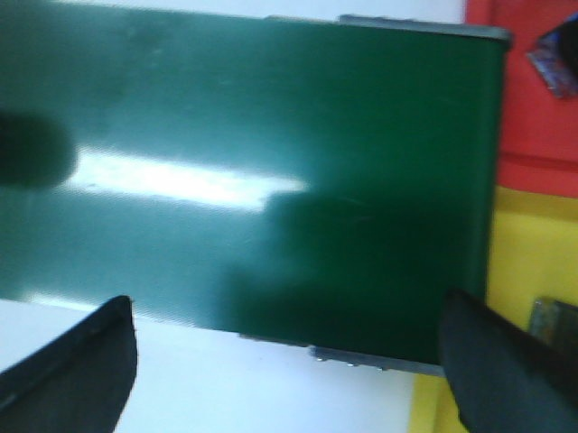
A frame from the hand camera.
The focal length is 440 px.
Input: Which is the far one, the yellow tray located at (533, 252) or point (209, 49)? Answer in a sentence.
Output: The more distant is the yellow tray located at (533, 252).
Input: Which is the far one, point (562, 350) or the red tray located at (533, 109)? Answer in a sentence.
Output: The more distant is the red tray located at (533, 109).
Input: Which is the far one, point (293, 358) or point (148, 279)? Answer in a sentence.
Output: The more distant is point (293, 358).
Input: So how far away from us is point (143, 152) in this picture? Tell me briefly.
Output: 20.7 cm from the camera.
Input: How far does the camera sit from point (73, 156)? Answer in a sentence.
Output: It's 20.8 cm away.
